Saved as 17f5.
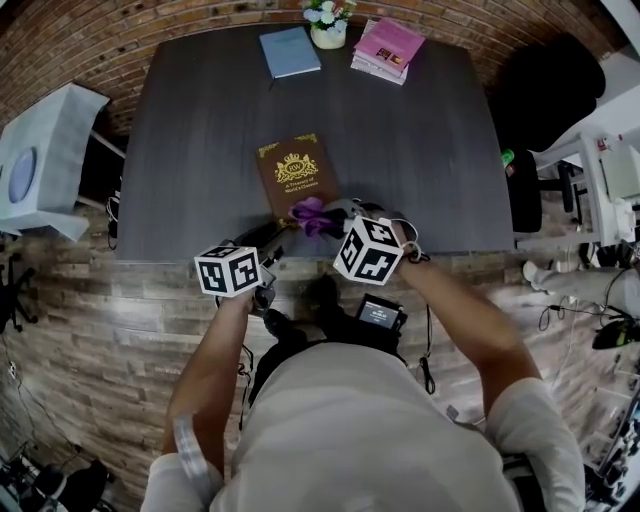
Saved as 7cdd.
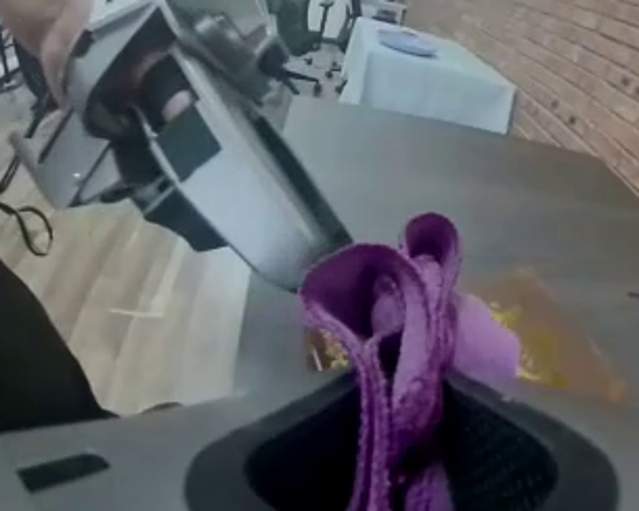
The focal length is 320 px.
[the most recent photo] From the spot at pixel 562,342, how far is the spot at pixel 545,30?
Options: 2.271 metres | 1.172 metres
1.172 metres
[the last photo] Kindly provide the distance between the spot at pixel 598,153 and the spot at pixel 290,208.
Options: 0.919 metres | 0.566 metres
0.919 metres
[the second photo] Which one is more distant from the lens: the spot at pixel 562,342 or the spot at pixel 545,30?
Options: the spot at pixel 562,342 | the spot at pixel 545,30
the spot at pixel 545,30
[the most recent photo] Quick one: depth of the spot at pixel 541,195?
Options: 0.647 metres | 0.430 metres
0.430 metres
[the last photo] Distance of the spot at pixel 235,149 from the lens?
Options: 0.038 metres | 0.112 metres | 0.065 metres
0.112 metres
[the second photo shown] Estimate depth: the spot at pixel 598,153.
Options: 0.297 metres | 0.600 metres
0.600 metres
